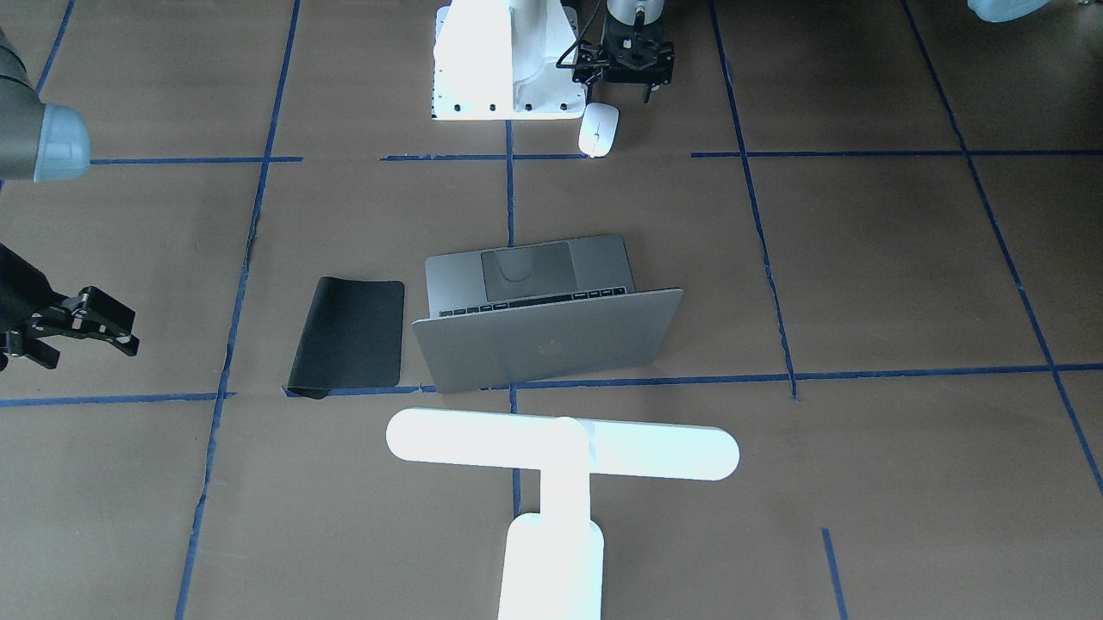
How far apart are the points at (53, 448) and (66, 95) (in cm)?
62.4
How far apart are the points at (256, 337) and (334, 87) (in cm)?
47.7
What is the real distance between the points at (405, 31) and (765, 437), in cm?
94.6
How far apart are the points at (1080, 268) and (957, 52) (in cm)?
47.5
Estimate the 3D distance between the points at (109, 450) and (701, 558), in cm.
78.0
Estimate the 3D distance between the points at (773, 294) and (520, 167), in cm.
45.5
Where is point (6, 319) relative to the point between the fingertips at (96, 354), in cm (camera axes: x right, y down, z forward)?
1.5, -4.1, -12.5
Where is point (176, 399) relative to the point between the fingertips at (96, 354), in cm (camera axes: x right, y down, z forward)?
0.0, 7.2, 14.2
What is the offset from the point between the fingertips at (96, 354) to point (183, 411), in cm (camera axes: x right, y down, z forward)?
1.3, 8.6, 13.7
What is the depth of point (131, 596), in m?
0.71
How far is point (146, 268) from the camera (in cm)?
88.2
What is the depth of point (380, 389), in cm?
82.5
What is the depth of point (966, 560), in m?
0.76
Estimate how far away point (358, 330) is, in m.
0.86
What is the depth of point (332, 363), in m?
0.83
